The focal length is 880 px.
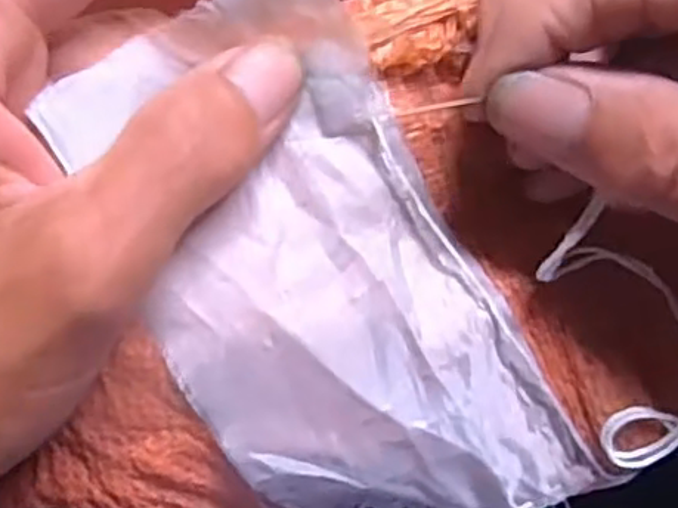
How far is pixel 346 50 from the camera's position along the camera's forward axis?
0.610 feet

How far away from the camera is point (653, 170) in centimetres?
16.1

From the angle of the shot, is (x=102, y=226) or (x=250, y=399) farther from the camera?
(x=250, y=399)

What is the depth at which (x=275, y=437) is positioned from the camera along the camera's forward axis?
0.20 meters

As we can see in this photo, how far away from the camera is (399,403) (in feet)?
0.64

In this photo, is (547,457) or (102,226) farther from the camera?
(547,457)

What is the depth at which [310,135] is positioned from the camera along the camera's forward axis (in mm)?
194

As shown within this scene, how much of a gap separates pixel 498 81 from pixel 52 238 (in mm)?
87

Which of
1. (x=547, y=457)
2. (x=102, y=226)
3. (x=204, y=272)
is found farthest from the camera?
(x=547, y=457)

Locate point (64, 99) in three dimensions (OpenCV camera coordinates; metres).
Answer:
(-0.057, -0.032, 0.180)

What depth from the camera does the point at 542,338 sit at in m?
0.20

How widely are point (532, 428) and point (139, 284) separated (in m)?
0.10

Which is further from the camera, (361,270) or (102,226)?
(361,270)

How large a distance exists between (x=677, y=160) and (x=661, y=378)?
0.07 meters

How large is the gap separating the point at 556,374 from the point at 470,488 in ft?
0.11

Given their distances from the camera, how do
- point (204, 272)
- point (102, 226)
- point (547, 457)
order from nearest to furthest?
point (102, 226) → point (204, 272) → point (547, 457)

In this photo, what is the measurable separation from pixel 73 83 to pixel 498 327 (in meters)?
0.11

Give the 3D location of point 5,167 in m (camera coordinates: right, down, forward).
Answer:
(-0.063, -0.016, 0.165)

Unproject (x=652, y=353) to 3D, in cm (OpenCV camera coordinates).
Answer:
(7.3, 2.3, 20.5)

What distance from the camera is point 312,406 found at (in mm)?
195

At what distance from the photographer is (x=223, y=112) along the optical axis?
0.17m

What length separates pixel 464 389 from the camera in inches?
7.82

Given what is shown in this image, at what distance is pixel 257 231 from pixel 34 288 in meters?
0.05
